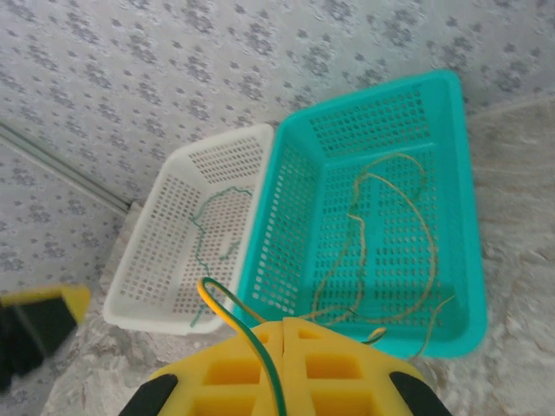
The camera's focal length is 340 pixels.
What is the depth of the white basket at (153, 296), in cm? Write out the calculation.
True size ≈ 35.2 cm
Edge pixels: (156, 331), (236, 130)
Size in the image = sqrt((236 - 156)^2 + (331 - 130)^2) = 216 px
Distance from the camera = focal length * true size / size in the image = 340 * 35.2 / 216 = 55.4 cm
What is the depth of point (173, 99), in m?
0.585
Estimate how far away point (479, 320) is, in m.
0.271
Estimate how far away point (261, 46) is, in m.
0.475
